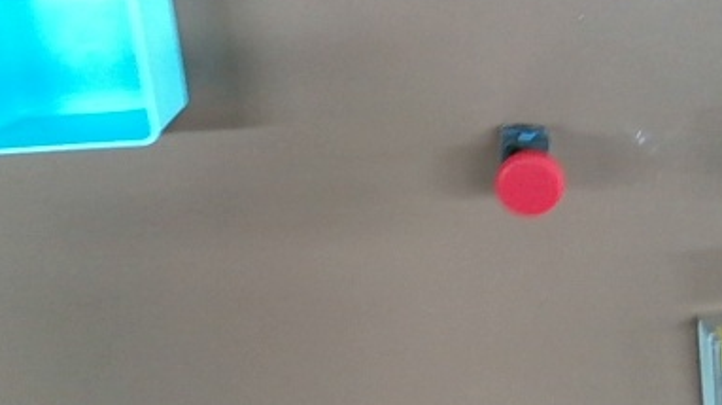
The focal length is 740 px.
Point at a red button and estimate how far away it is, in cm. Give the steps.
Location: (530, 182)
Endpoints: (496, 182), (564, 182)
Size in the image = 564 - 496 = 68 px
Actual size: about 3.8 cm
Depth = focal length * actual size / size in the image = 740 * 3.8 / 68 = 41.4 cm
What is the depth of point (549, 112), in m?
0.478
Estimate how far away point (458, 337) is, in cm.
53.3
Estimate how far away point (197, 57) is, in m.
0.499
